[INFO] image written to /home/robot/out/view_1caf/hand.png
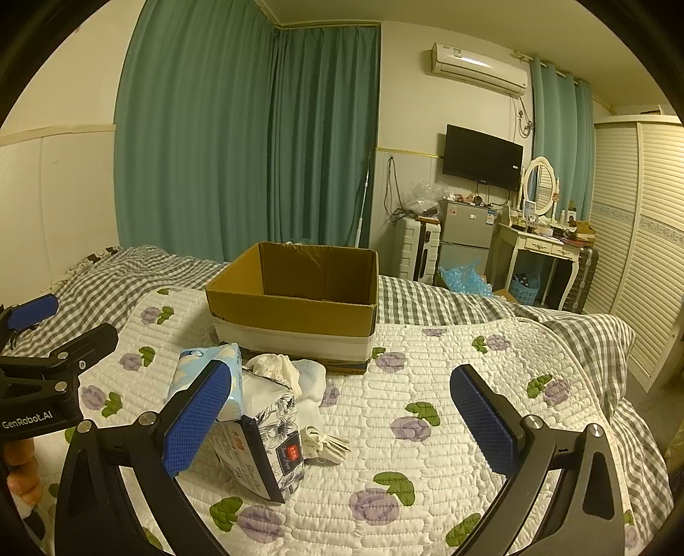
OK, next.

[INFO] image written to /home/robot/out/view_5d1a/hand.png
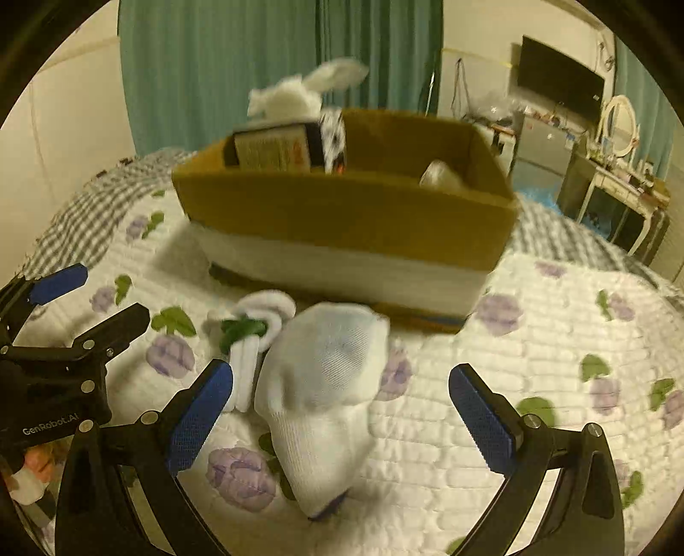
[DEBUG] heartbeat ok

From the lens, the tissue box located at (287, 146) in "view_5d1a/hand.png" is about 16.8 centimetres away.
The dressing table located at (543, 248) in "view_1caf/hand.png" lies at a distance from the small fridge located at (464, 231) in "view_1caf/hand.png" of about 69.4 centimetres.
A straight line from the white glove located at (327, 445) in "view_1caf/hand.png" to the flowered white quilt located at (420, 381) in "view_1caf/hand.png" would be 17.2 centimetres long.
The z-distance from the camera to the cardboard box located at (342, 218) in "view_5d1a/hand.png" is 12.8 centimetres.
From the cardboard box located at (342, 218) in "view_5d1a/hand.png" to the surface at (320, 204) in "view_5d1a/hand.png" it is 1.3 centimetres.
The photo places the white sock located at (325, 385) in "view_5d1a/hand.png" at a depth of 11.3 centimetres.
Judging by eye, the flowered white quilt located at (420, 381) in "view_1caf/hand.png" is 33.3 centimetres from the camera.
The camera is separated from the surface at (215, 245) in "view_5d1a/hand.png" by 17.7 centimetres.
